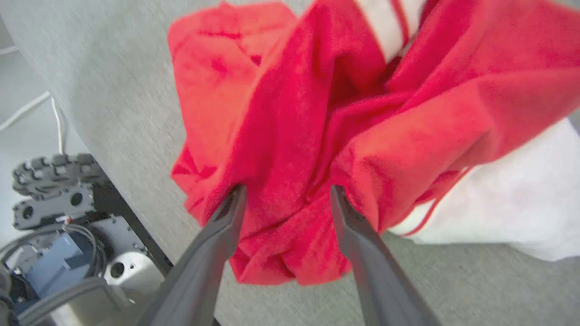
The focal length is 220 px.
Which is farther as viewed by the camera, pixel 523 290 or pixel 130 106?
pixel 130 106

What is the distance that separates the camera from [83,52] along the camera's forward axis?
175mm

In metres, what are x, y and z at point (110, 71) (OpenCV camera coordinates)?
(-0.141, -0.072, 0.174)

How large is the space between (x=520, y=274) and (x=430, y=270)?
51mm

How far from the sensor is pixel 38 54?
183 millimetres

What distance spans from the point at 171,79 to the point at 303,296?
171mm

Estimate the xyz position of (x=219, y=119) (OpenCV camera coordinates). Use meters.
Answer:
(-0.041, -0.026, 0.135)

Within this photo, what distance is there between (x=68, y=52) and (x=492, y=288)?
0.342 m

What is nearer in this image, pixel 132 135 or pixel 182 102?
pixel 182 102

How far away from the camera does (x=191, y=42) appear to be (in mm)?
142

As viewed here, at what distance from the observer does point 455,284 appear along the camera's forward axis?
12.2 cm

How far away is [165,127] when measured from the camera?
6.22 inches

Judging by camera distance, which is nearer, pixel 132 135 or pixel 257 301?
pixel 257 301

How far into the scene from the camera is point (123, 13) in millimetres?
169

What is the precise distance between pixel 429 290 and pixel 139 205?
0.201m

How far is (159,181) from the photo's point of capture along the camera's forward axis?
162mm

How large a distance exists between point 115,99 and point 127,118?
2.0 cm

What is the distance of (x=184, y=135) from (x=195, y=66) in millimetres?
46

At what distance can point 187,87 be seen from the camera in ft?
0.474

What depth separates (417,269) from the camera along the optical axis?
0.126 metres

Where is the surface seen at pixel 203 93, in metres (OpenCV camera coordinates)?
(-0.053, -0.043, 0.141)
